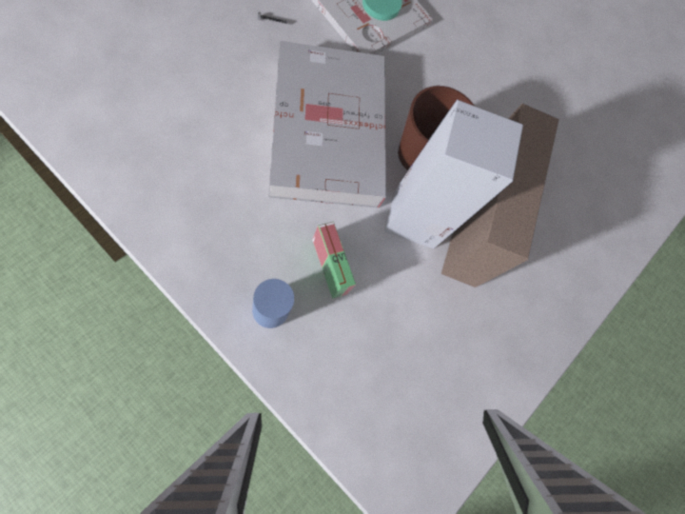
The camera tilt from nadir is 20 deg.
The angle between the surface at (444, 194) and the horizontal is 90 deg.
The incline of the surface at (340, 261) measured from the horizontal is 0 deg.
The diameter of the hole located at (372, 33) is 1.1 in.
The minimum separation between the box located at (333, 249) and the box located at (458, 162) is 2.6 in.
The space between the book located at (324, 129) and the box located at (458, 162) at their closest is 0.5 in.
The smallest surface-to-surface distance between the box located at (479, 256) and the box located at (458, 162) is 0.7 in.
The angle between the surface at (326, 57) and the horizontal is 0 deg.
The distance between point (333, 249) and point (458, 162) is 6.3 in.
